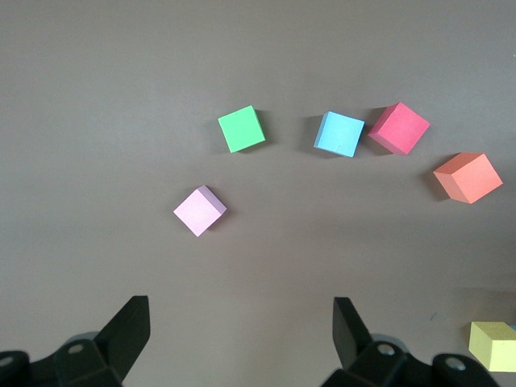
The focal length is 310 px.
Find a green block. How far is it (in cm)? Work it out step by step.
Pixel: (240, 126)
Endpoints: (234, 111), (248, 146)
Apparent size = √((248 - 234)² + (146 - 111)²) = 38 px
Real size ≈ 6.0 cm
Depth = focal length × real size / apparent size = 310 × 6.0 / 38 = 48.9 cm
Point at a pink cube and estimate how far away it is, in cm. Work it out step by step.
Pixel: (201, 209)
Endpoints: (185, 224), (215, 196)
Apparent size = √((215 - 185)² + (224 - 196)²) = 41 px
Real size ≈ 7.4 cm
Depth = focal length × real size / apparent size = 310 × 7.4 / 41 = 56.0 cm
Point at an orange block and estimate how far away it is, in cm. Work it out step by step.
Pixel: (468, 176)
Endpoints: (454, 157), (481, 197)
Apparent size = √((481 - 454)² + (197 - 157)²) = 48 px
Real size ≈ 8.3 cm
Depth = focal length × real size / apparent size = 310 × 8.3 / 48 = 53.6 cm
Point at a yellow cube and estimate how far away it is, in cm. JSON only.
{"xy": [492, 339], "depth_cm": 55.4}
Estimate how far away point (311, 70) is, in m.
0.55
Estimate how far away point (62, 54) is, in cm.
56.6
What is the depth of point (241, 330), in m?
0.63
